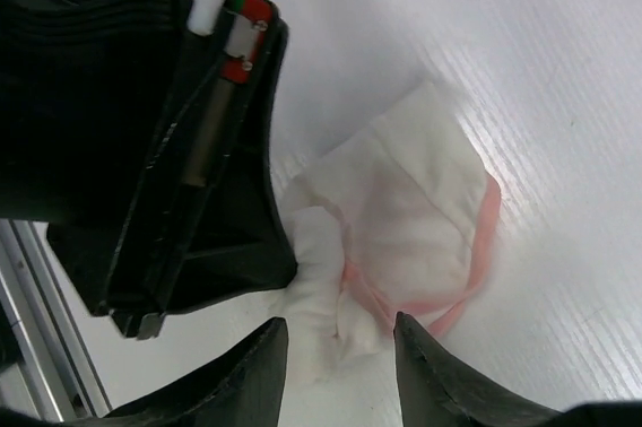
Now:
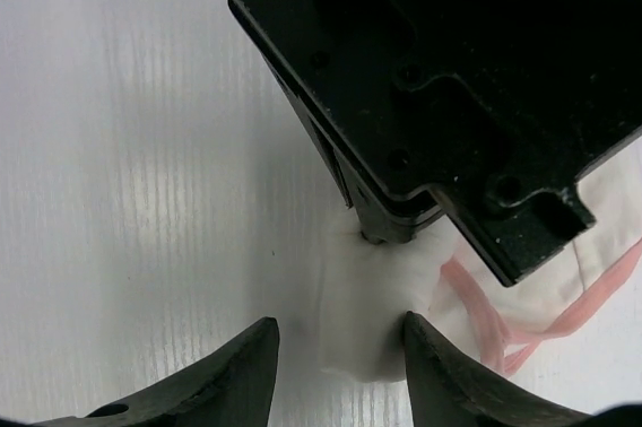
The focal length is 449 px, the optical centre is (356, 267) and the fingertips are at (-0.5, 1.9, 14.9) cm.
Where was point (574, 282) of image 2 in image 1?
[463, 246]
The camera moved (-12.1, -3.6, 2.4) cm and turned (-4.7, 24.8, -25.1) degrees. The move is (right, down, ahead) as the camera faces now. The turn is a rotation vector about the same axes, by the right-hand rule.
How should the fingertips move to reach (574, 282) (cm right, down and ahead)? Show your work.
In image 1: (463, 246)
Lens distortion: small
Without the rotation = (463, 246) rotated by (4.7, -24.8, 25.1) degrees = (279, 215)
Shift in x = 279 - 574 = -295 px
Pixels from centre = 279 - 356 = -77 px
Depth = (focal length × move right - pixels from centre × move ahead) / shift = (449 × (-12.1) - (-77) × 2.4) / (-295) = (-5432.9 - (-184.8)) / (-295) = -5248.1 / (-295) = 17.8 cm
Right of the camera ≈ 8.8 cm
Down from the camera ≈ 0.6 cm
Offset = (right, down, depth) - fingertips = (8.8, 0.6, 17.8) - (-0.5, 1.9, 14.9) = (9.3, -1.3, 2.9) cm
Between the fingers? no
